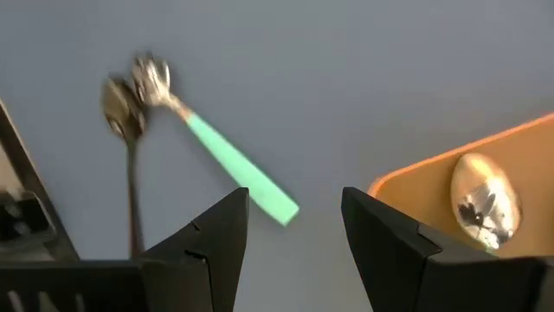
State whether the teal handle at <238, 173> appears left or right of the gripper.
Left
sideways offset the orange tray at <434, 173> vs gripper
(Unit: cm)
Right: 10 centimeters
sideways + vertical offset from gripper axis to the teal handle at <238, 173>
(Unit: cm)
Left: 4 centimeters / down: 3 centimeters
